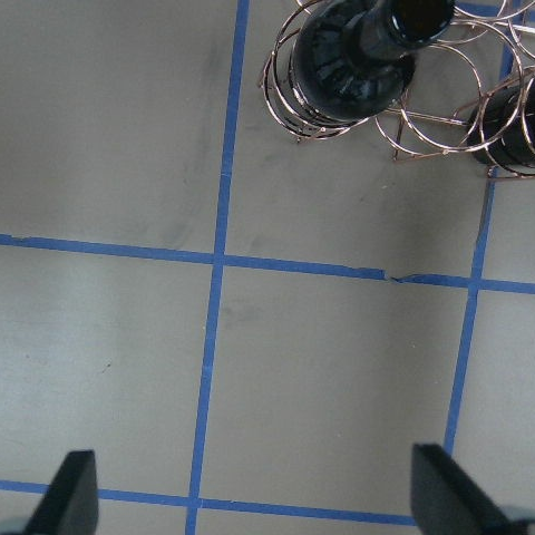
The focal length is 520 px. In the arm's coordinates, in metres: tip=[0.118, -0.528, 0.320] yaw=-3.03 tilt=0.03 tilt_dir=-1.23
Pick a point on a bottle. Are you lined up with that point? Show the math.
Bottle: at (351, 67)
Going straight down, the gripper lands at: (228, 309)
Error right in the image ≈ 0.064 m
Error up in the image ≈ 0.159 m
Image right, in the arm's axes = (cos(yaw), sin(yaw)) = (cos(-3.03), sin(-3.03)) = (-0.994, -0.111)
Image up, in the arm's axes = (-sin(yaw), cos(yaw)) = (0.111, -0.994)
Move = error right * image right + error up * image up = 0.064 * (-0.994, -0.111) + 0.159 * (0.111, -0.994) = (-0.046, -0.165) m
Goal = tip + move = (0.118, -0.528) + (-0.046, -0.165) = (0.072, -0.693) m
Distance to move = sqrt((-0.046)^2 + (-0.165)^2) = 0.171 m
Lined up (within 0.02 m)? 0.171 >= 0.02, so no
